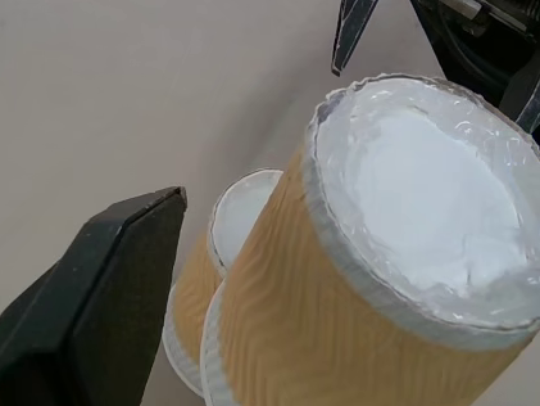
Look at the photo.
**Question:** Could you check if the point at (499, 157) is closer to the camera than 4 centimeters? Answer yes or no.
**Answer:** No.

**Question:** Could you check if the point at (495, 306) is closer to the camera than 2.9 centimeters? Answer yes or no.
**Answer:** No.

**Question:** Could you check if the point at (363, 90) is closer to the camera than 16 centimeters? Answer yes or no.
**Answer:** Yes.

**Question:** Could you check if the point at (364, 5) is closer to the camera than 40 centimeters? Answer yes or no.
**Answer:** Yes.

